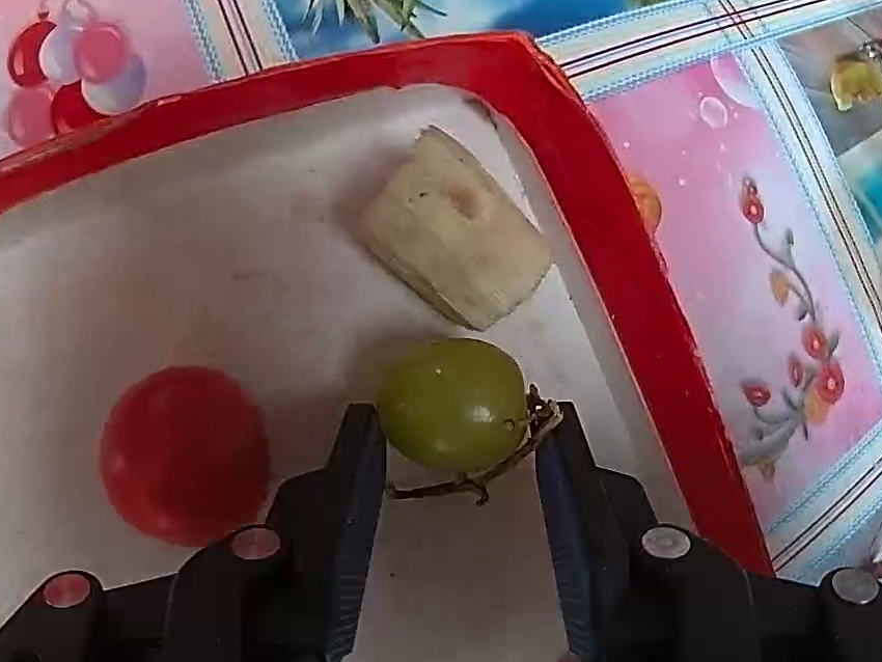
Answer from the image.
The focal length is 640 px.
**Question:** Printed on a clear overhead transparency and flipped over, which side of the red tomato @ (181,448) would the beige chunk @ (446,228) show up on, left or right?
**Answer:** Left.

**Question:** If the beige chunk is towed to the left on screen, is it being pulled toward the red tomato @ (181,448)?
**Answer:** Yes.

